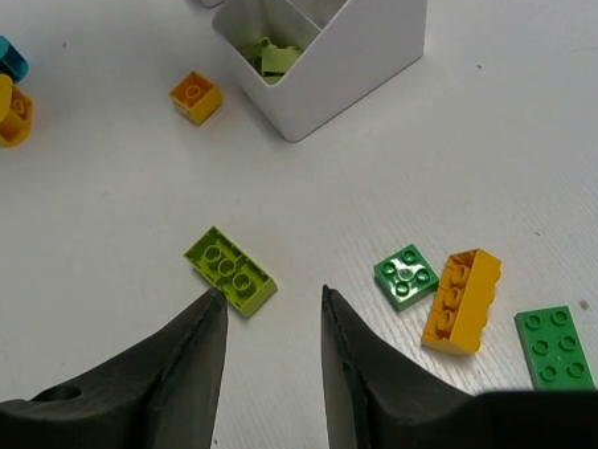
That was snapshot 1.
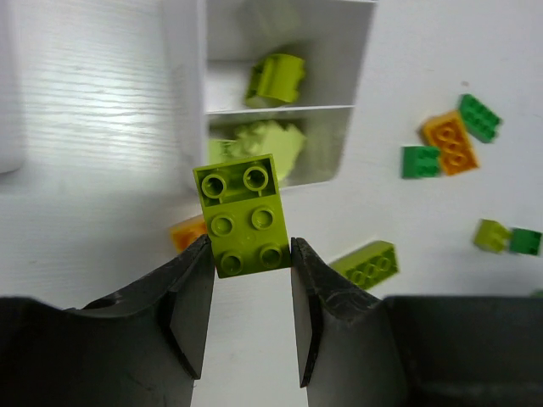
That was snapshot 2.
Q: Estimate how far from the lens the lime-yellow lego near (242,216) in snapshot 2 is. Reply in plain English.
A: I'd estimate 0.136 m.
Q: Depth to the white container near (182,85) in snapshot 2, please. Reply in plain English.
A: 0.199 m or so.
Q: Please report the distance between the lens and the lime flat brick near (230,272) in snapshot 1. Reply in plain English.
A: Looks like 0.377 m.
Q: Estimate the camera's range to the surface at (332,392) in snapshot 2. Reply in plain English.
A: Looks like 0.067 m.
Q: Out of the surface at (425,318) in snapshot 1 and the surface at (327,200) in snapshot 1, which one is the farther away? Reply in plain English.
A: It's the surface at (327,200) in snapshot 1.
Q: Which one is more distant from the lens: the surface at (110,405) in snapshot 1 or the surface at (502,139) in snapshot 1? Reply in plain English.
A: The surface at (502,139) in snapshot 1 is further away.
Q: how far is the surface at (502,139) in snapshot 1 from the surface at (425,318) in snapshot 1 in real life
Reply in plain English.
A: It's about 0.153 m.
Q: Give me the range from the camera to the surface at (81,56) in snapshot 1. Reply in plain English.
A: Roughly 0.527 m from the viewpoint.
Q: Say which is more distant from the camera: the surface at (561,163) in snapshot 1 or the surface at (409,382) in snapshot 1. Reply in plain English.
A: The surface at (561,163) in snapshot 1 sits farther back.
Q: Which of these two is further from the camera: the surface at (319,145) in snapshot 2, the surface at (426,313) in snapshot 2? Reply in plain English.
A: Farther: the surface at (319,145) in snapshot 2
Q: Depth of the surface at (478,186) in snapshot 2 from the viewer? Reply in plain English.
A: About 0.397 m from the camera.
